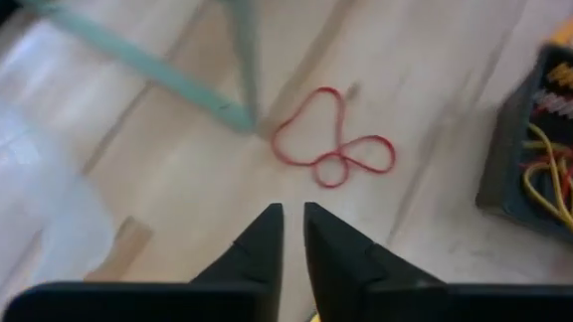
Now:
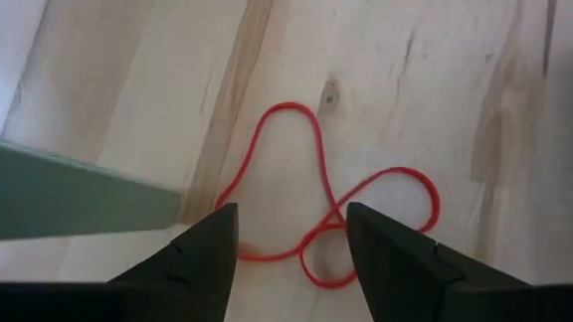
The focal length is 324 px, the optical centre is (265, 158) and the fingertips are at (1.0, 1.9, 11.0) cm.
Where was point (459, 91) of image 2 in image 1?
[421, 110]
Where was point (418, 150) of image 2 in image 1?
[392, 132]
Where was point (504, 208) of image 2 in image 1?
[428, 175]
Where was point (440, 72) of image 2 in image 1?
[415, 97]
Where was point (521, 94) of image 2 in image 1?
[454, 120]
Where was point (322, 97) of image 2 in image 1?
[348, 91]
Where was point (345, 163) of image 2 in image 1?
[351, 127]
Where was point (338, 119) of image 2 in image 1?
[353, 104]
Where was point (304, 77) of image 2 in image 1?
[342, 77]
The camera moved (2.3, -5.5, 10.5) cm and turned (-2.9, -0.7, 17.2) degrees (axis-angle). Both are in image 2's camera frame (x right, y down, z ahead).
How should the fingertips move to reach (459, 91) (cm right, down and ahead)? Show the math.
In image 1: (421, 110)
Lens distortion: small
Without the rotation = (421, 110) rotated by (2.9, 0.7, -17.2) degrees = (404, 47)
Disparity in x = 404 - 459 = -55 px
Pixels from centre = 404 - 265 = 139 px
Depth = (focal length · move right - pixels from centre · move ahead) / disparity = (324 · 2.3 - 139 · 10.5) / (-55) = (745.2 - 1459.5) / (-55) = -714.3 / (-55) = 13.0 cm
Right of the camera = (x - centre x) · depth / focal length = (459 - 265) · 13.0 / 324 = 7.8 cm
Down from the camera = (y - centre y) · depth / focal length = (91 - 158) · 13.0 / 324 = -2.7 cm
From the fingertips = (right, down, depth) - fingertips = (7.8, -2.7, 13.0) - (1.0, 1.9, 11.0) = (6.8, -4.6, 2.0) cm
Between the fingers? no
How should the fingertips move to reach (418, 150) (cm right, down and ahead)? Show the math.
In image 1: (392, 132)
Lens distortion: small
Without the rotation = (392, 132) rotated by (2.9, 0.7, -17.2) degrees = (382, 78)
Disparity in y = 78 - 150 = -72 px
Pixels from centre = 78 - 158 = -80 px
Depth = (focal length · move down - pixels from centre · move ahead) / disparity = (324 · (-5.5) - (-80) · 10.5) / (-72) = (-1782 - (-840)) / (-72) = -942 / (-72) = 13.1 cm
Right of the camera = (x - centre x) · depth / focal length = (418 - 265) · 13.1 / 324 = 6.2 cm
Down from the camera = (y - centre y) · depth / focal length = (150 - 158) · 13.1 / 324 = -0.3 cm
From the fingertips = (right, down, depth) - fingertips = (6.2, -0.3, 13.1) - (1.0, 1.9, 11.0) = (5.2, -2.2, 2.1) cm
Between the fingers? no
